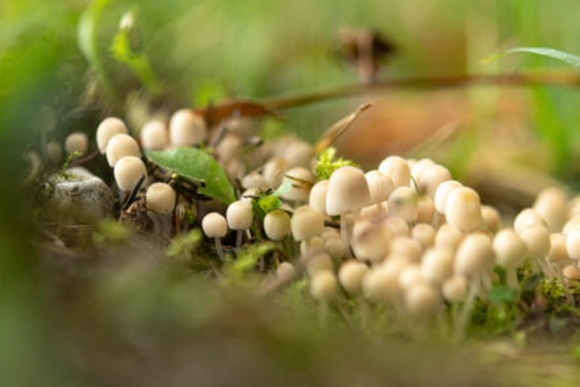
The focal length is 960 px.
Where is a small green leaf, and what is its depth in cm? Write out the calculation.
Position in the image: (196, 170)
Opposite edges: (146, 150), (234, 192)
Size in the image = √((234 − 146)² + (192 − 150)²) = 98 px
Physical size ≈ 2.2 cm
Depth = focal length × physical size / size in the image = 960 × 2.2 / 98 = 21.6 cm
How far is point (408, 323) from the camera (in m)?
0.187
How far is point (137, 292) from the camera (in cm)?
16.0
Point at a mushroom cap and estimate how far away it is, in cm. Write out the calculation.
Position in the image: (346, 191)
Opposite edges: (334, 215), (358, 169)
Size in the image = √((358 − 334)² + (215 − 169)²) = 52 px
Physical size ≈ 1.1 cm
Depth = focal length × physical size / size in the image = 960 × 1.1 / 52 = 20.3 cm
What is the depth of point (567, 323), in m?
0.202
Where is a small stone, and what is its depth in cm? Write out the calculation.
Position in the image: (78, 196)
Opposite edges: (45, 187), (113, 206)
Size in the image = √((113 − 45)² + (206 − 187)²) = 71 px
Physical size ≈ 1.6 cm
Depth = focal length × physical size / size in the image = 960 × 1.6 / 71 = 21.6 cm
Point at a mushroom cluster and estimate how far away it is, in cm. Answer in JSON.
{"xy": [410, 225], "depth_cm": 22.0}
